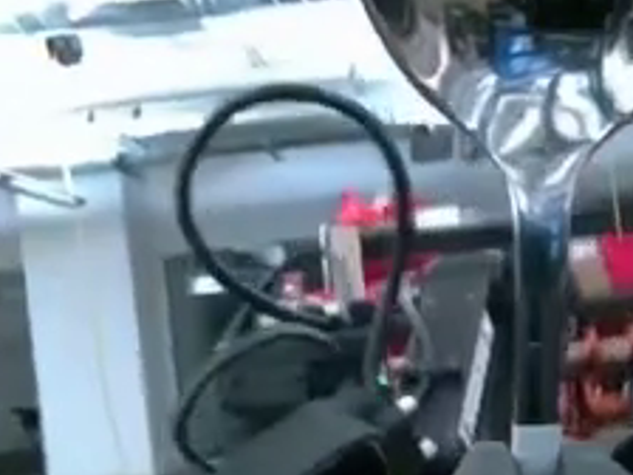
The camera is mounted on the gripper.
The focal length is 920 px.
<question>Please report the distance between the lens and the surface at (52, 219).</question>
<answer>Approx. 5.19 m.</answer>
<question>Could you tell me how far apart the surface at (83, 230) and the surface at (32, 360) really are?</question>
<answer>Approx. 0.75 m.</answer>
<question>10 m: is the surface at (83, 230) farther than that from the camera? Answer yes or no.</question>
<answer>No.</answer>
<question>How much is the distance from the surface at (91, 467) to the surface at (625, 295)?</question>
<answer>Approx. 3.61 m.</answer>
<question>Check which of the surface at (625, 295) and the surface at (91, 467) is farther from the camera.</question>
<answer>The surface at (91, 467).</answer>
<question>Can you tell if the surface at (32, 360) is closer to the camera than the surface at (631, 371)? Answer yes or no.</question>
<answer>No.</answer>
